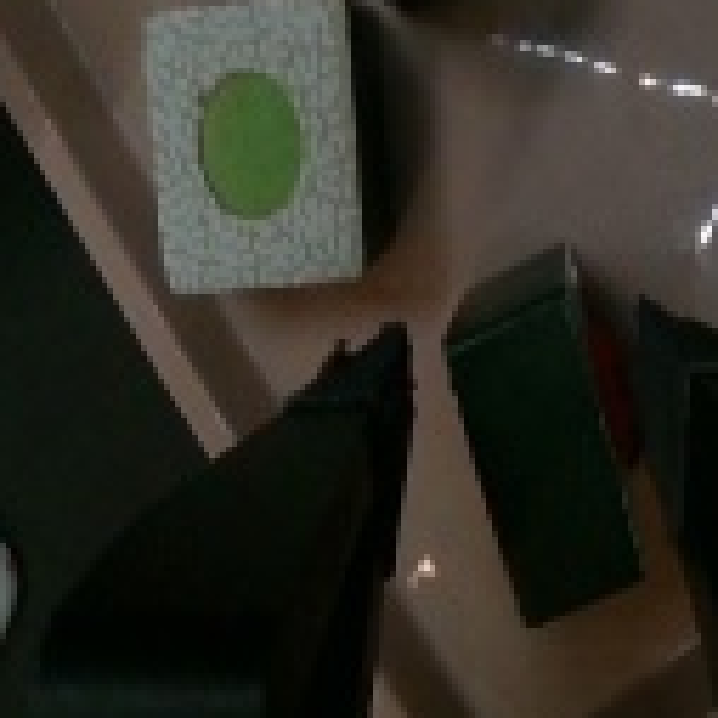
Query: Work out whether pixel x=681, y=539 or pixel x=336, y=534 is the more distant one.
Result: pixel x=681, y=539
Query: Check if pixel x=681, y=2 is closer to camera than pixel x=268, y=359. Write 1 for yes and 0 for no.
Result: 1
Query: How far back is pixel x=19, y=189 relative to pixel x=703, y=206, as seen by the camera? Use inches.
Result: 1
